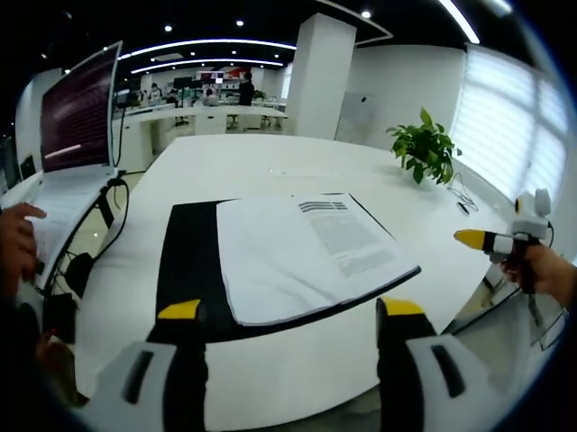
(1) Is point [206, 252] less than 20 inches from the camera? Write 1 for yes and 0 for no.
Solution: 1
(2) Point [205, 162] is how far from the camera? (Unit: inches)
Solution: 24.1 inches
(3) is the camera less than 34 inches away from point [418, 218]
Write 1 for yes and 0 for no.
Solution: 1
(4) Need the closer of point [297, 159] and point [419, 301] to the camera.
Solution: Point [419, 301]
